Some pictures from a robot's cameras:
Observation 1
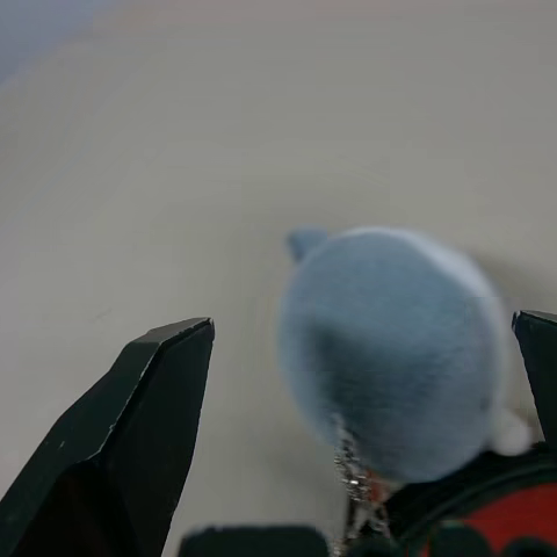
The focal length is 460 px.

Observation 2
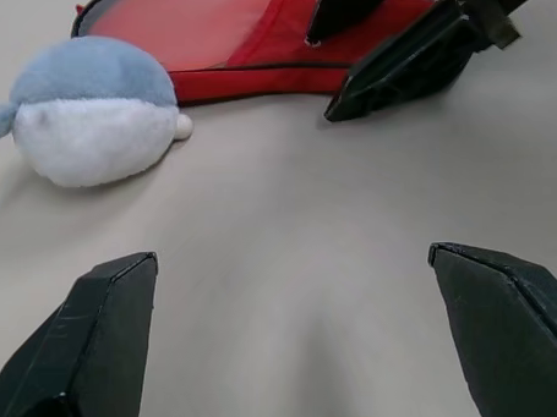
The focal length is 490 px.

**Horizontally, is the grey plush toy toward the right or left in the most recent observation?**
Left

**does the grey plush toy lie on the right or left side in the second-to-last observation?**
Right

